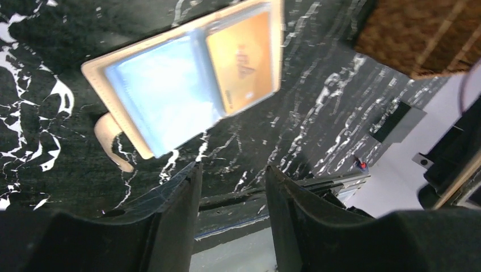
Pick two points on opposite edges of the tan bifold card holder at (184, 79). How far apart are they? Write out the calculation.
True span ≈ 17.2 cm
Edge pixels: (98, 120), (281, 49)
Apparent span = √((281 - 98)² + (120 - 49)²) = 196 px
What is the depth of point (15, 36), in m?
0.131
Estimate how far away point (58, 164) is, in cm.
19.1
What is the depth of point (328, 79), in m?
0.325
